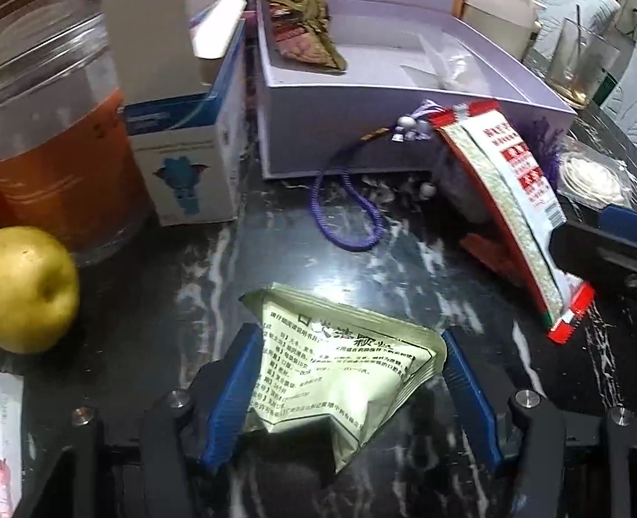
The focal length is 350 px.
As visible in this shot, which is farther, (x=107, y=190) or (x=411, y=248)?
(x=411, y=248)

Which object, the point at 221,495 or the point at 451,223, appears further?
the point at 451,223

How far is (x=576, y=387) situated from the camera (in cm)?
12.9

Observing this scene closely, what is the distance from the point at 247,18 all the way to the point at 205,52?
26.2 centimetres

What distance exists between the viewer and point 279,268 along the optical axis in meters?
0.159

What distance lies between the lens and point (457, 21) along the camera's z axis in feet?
0.965

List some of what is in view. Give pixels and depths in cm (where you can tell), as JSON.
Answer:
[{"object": "pale green sachet", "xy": [344, 376], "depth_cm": 9.6}, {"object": "dark marbled tabletop", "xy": [192, 264], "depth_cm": 15.6}, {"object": "clear plastic bag", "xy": [440, 62]}, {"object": "crumpled brown-gold wrapper", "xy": [308, 28], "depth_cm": 24.8}]

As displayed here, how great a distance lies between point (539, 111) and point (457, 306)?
0.482 ft

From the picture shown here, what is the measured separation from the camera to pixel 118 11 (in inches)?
3.06

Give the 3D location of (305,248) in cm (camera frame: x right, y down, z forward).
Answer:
(-0.6, -0.5, 16.7)

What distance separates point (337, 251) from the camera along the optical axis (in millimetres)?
167

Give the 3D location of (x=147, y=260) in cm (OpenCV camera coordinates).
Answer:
(-8.4, 0.2, 15.4)

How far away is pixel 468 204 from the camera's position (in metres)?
0.170

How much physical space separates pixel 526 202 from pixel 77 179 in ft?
0.686

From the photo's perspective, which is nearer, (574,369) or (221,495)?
(221,495)

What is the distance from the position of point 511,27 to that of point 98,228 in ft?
1.412

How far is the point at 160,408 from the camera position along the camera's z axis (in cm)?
7.1

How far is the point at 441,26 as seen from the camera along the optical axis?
0.315 m
